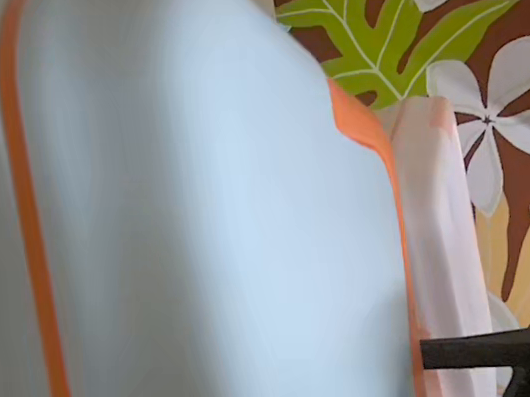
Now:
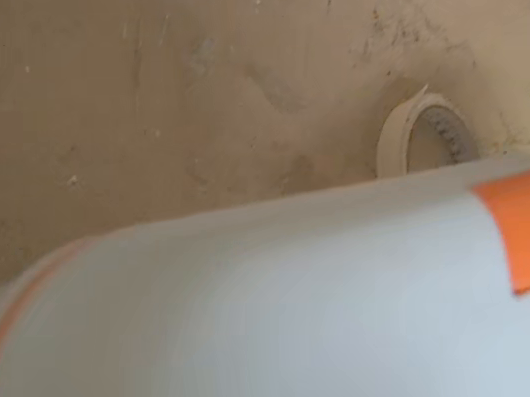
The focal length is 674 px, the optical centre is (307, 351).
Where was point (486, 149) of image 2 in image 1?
hidden
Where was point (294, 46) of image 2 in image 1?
out of view
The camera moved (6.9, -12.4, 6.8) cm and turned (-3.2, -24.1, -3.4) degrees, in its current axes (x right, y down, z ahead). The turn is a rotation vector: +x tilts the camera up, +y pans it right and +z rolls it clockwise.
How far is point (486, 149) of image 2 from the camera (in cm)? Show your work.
In image 1: hidden, so can't triangulate
Depth by eye ≈ 42.3 cm
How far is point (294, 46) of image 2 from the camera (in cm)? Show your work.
In image 1: out of view, so can't triangulate
Depth by eye ≈ 30.0 cm
